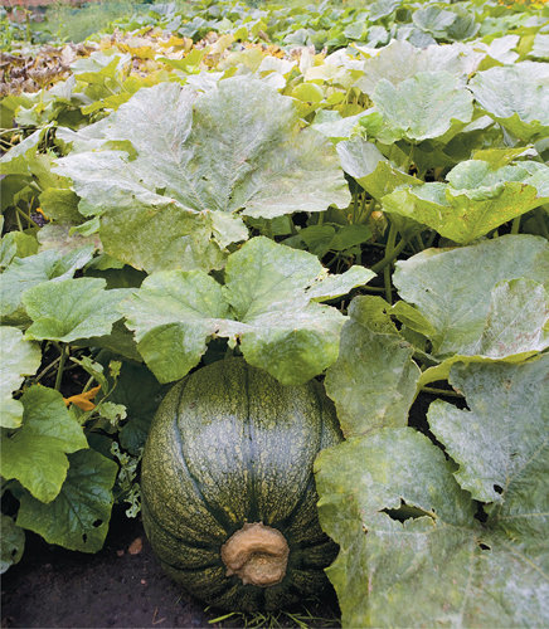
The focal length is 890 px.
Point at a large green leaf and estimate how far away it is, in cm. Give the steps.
Position in the image: (199, 170)
Edges: (76, 190), (333, 150)
Span in pixels = √((333 − 76)² + (190 − 150)²) = 260 px
Real span ≈ 38.2 cm
Distance from the camera = focal length × real span ÷ span in pixels = 890 × 38.2 ÷ 260 = 130.8 cm
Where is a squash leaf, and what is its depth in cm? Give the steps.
Position in the image: (243, 312)
Edges: (127, 322), (372, 274)
Span in pixels = √((372 − 127)² + (322 − 274)²) = 250 px
Real span ≈ 30.1 cm
Distance from the camera = focal length × real span ÷ span in pixels = 890 × 30.1 ÷ 250 = 107.2 cm
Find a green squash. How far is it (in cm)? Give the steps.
Position in the image: (239, 487)
Edges: (232, 359), (247, 608)
Span in pixels = √((247 − 232)² + (608 − 359)²) = 249 px
Real span ≈ 30.3 cm
Distance from the camera = focal length × real span ÷ span in pixels = 890 × 30.3 ÷ 249 = 108.3 cm
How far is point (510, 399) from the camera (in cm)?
104.9
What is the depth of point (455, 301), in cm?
116.5
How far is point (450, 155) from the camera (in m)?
1.51
